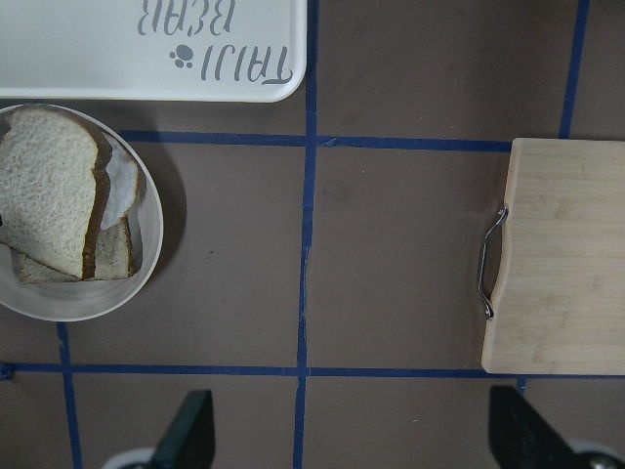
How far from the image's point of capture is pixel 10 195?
15.58 inches

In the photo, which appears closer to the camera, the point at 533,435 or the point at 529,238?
the point at 533,435

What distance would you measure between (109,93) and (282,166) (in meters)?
0.165

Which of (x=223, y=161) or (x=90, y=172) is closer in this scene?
(x=90, y=172)

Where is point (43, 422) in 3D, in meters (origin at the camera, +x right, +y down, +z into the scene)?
(-0.298, 0.207, 0.486)

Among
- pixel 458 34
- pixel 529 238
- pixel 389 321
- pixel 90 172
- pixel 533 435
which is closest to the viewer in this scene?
pixel 533 435

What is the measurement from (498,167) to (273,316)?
0.265 m

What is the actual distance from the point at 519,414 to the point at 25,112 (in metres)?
0.424

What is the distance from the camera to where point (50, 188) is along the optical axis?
1.284ft

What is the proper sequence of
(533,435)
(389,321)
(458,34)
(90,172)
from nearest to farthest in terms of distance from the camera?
(533,435)
(90,172)
(458,34)
(389,321)

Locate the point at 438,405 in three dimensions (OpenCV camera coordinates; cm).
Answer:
(13.2, 19.0, 49.4)

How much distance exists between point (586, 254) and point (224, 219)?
354 mm

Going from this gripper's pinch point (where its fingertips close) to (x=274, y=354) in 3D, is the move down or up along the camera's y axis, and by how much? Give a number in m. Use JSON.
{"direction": "down", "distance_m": 0.068}

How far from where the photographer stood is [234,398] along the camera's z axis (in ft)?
1.587

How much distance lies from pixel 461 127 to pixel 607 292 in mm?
224

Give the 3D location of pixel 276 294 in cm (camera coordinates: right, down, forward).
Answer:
(-4.2, 6.4, 45.7)

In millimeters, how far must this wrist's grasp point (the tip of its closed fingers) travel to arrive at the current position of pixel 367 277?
298

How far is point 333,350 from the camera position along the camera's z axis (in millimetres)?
474

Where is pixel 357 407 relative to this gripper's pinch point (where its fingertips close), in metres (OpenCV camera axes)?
(0.032, 0.132, 0.332)

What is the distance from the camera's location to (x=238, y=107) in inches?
16.19

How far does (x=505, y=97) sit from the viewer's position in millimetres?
416

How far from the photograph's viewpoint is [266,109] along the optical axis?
0.413 meters

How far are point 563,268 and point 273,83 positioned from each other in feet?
1.082

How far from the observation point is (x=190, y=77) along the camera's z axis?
40.2cm

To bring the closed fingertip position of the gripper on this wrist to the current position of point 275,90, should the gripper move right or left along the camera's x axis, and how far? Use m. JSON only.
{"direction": "left", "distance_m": 0.049}

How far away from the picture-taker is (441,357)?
479 mm
